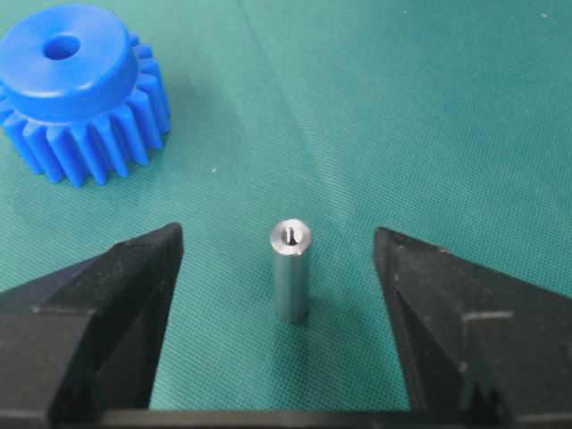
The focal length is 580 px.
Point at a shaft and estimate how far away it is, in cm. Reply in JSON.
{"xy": [290, 273], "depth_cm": 16.9}
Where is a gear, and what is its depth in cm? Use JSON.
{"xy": [80, 90], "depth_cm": 20.2}
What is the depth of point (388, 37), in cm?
27.6
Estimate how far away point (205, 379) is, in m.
0.189
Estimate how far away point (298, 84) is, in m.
0.261
